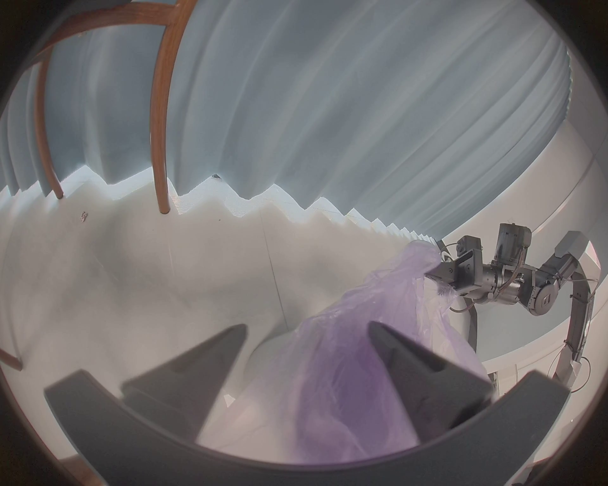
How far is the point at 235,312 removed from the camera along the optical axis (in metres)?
0.306

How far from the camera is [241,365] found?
258 millimetres

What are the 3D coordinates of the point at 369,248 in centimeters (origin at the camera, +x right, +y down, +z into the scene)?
(31.2, 2.4, 75.7)

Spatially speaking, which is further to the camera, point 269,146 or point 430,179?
point 430,179

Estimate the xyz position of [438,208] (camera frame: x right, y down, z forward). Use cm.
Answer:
(90.2, -23.9, 90.3)

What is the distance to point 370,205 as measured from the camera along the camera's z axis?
2.389 feet

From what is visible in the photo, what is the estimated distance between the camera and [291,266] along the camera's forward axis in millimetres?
453

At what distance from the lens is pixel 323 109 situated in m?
0.320

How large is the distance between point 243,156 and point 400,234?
107.7 centimetres

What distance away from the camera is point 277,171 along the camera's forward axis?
45.3cm

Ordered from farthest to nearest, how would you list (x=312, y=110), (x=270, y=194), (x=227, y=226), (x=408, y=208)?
(x=408, y=208) → (x=270, y=194) → (x=227, y=226) → (x=312, y=110)

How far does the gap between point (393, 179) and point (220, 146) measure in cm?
61.3

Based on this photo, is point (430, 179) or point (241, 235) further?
point (430, 179)

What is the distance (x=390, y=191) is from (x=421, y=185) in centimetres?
18.1

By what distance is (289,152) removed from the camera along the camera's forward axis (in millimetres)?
402

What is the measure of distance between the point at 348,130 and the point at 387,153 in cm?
19.6

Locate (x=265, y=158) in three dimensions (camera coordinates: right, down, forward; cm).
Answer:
(-9.8, -21.3, 37.8)

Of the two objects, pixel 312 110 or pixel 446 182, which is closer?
pixel 312 110

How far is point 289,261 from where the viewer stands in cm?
45.8

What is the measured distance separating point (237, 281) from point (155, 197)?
1.018 ft

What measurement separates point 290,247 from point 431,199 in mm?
872

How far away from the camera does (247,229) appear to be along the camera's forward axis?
1.417 ft

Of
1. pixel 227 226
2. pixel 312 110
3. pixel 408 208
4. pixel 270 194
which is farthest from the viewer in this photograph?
pixel 408 208
